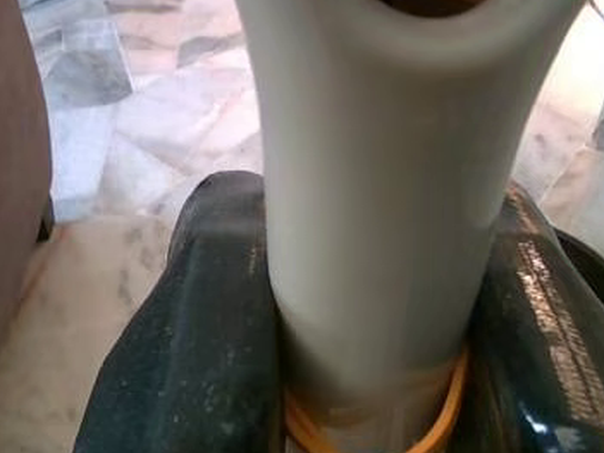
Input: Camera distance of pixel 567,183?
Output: 113.3 cm
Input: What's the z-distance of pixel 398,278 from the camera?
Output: 5.9 cm
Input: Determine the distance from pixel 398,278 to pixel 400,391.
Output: 1.4 cm
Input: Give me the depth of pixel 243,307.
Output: 6.5 cm
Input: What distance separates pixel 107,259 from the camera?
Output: 111.6 cm
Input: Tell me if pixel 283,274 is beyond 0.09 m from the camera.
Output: No
